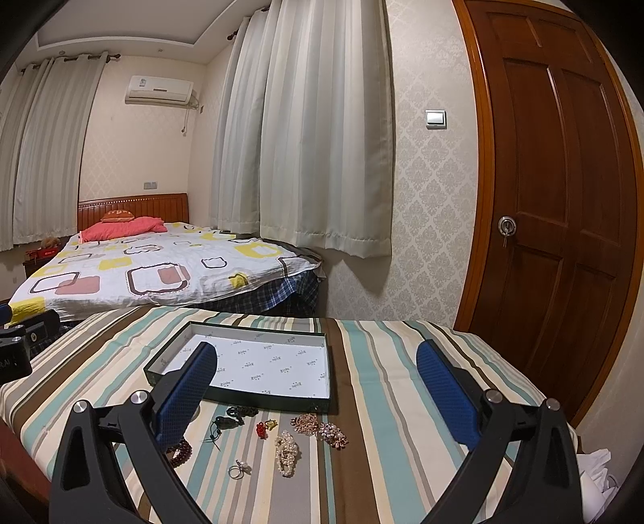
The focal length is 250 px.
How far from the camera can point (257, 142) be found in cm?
140.5

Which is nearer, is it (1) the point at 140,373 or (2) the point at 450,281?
(1) the point at 140,373

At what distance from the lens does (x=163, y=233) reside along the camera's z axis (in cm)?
191.2

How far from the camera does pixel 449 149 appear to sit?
29.94 inches

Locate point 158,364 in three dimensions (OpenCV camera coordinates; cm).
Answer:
(-30.4, 17.3, 38.9)

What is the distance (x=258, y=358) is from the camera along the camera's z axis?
1.598ft

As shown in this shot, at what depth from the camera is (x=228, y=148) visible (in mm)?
1584

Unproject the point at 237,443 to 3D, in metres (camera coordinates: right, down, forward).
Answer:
(-0.108, 0.234, 0.275)

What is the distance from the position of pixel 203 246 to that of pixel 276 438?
1.262m

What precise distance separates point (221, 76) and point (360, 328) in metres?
2.890

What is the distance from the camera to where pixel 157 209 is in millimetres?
2349

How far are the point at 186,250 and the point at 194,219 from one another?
5.430 feet

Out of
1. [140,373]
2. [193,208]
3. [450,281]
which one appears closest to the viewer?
[140,373]

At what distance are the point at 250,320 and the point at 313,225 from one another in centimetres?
67.1

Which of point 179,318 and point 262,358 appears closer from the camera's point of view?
point 262,358

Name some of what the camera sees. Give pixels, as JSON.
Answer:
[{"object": "pearl bracelet", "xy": [287, 451]}, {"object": "wooden door", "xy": [564, 201]}]

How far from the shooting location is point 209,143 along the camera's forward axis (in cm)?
216.5

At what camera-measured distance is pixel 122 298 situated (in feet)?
2.130
